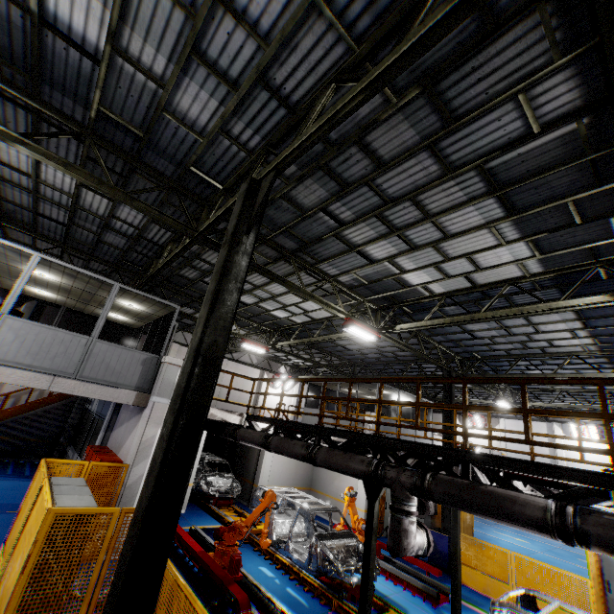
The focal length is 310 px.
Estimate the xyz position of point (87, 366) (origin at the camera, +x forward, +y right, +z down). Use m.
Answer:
(8.71, -6.22, 1.67)

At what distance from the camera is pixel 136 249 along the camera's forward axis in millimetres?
11711

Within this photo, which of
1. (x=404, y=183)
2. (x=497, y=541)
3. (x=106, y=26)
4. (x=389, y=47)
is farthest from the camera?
(x=497, y=541)

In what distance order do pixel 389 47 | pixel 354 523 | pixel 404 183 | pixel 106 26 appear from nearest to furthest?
pixel 389 47
pixel 106 26
pixel 404 183
pixel 354 523

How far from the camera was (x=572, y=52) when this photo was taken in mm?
4016

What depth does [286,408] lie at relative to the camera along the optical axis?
26969 millimetres

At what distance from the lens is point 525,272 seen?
862 centimetres

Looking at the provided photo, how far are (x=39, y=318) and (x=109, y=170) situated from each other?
14.4 m

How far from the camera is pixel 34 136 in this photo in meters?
6.02

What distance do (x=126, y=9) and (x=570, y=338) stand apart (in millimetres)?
16133

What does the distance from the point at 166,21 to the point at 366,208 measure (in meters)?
4.93

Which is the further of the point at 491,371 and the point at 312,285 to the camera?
the point at 491,371

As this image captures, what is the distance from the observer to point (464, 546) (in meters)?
11.3

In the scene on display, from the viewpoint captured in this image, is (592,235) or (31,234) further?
(31,234)

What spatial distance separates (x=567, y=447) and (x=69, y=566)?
800 centimetres

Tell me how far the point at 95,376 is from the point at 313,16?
9.71 meters

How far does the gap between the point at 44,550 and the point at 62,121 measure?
7.78 metres

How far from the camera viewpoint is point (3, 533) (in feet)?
27.5

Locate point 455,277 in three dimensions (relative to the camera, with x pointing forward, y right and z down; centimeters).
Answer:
(948, 458, -90)

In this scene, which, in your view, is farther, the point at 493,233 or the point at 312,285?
the point at 312,285

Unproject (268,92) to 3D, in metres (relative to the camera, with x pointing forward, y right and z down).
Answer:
(5.18, -0.66, -3.62)

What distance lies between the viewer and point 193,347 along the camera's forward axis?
445 centimetres

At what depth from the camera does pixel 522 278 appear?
29.1ft
